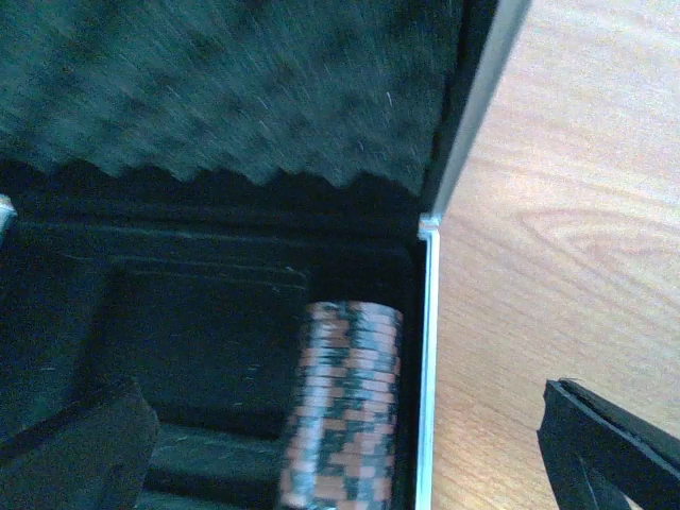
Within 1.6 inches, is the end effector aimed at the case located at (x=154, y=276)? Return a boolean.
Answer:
false
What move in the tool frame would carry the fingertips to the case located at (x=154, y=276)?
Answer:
3.6 inches left, 0.9 inches down and 4.0 inches forward
